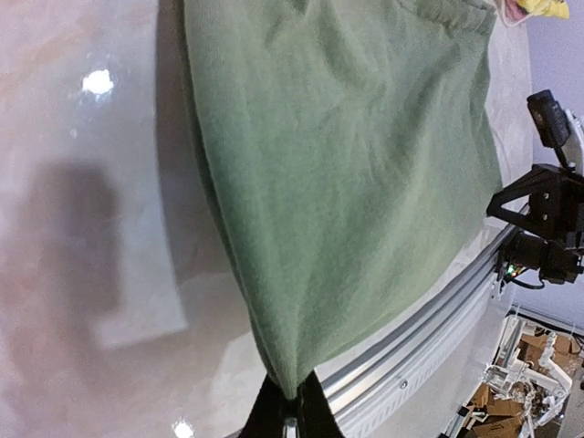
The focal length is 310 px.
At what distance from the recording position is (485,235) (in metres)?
0.362

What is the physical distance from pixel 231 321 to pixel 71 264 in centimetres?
7.7

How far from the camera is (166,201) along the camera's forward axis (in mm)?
112

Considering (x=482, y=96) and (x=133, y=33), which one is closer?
(x=133, y=33)

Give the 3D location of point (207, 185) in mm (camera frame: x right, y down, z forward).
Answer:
(-33, -11, 122)

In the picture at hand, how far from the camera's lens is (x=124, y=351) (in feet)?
0.359

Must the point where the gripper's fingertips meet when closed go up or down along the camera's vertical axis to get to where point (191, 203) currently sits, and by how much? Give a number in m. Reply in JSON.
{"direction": "up", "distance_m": 0.057}

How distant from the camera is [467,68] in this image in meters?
0.237

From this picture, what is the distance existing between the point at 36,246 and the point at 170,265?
5.4 centimetres

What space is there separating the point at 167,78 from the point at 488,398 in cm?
476.0

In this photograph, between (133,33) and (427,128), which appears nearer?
(133,33)

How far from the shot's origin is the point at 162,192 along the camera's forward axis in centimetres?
11.1

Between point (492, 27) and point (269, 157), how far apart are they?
37.3 centimetres

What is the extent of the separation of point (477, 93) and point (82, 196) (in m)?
0.333

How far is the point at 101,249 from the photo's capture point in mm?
99

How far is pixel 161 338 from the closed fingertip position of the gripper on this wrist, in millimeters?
62

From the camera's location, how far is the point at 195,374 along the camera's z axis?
0.133 meters

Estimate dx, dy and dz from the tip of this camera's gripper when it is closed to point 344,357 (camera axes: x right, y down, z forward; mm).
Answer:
(39, 49, 111)

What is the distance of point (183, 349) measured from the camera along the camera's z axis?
0.127 meters

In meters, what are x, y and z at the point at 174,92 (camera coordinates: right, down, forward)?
(-0.043, -0.046, 0.105)

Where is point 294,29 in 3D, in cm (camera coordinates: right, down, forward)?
(0.2, -8.4, 12.4)

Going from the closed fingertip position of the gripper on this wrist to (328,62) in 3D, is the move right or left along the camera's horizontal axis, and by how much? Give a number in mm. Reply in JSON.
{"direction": "right", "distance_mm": 19}

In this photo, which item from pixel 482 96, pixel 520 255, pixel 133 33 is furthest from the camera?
pixel 520 255

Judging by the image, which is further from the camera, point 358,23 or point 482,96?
point 482,96

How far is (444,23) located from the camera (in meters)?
0.208

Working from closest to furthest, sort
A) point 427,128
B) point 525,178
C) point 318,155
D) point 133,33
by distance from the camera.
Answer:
1. point 133,33
2. point 318,155
3. point 427,128
4. point 525,178

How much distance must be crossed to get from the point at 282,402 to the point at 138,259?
2.96 inches
